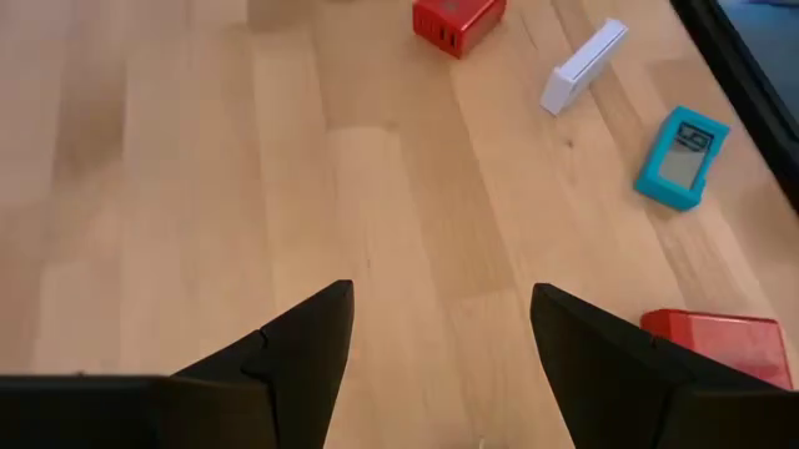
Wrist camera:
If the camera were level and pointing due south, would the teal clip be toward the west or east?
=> west
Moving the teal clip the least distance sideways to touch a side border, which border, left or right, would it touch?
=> right
